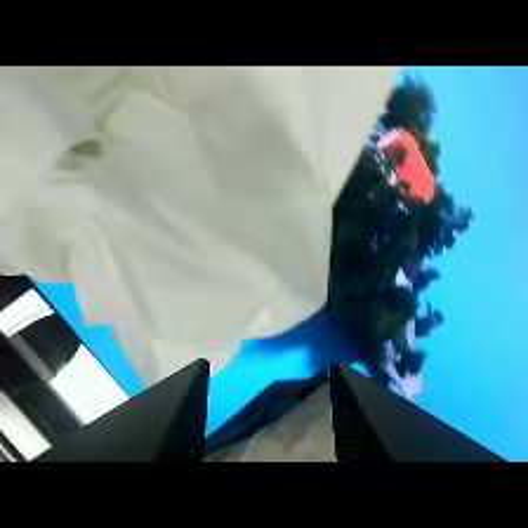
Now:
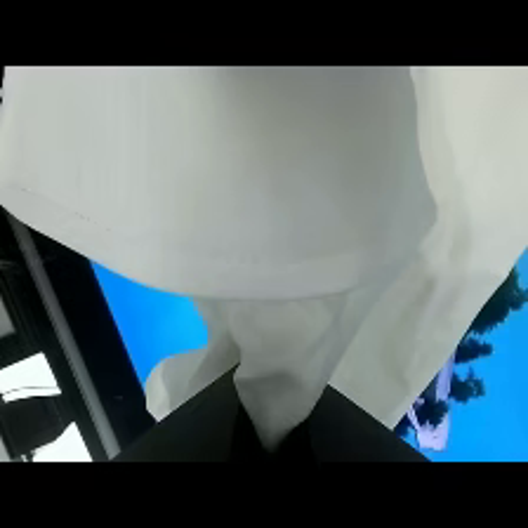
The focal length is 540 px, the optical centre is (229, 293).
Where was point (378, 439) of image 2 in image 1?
on the gripper
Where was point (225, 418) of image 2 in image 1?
on the gripper
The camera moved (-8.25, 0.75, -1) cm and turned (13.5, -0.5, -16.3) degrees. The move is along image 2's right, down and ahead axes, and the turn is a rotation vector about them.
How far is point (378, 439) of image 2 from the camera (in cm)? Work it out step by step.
In image 1: it moves with the camera, so can't triangulate
Estimated depth ≈ 11.7 cm
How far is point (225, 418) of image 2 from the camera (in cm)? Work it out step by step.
In image 1: it moves with the camera, so can't triangulate
Estimated depth ≈ 13.0 cm
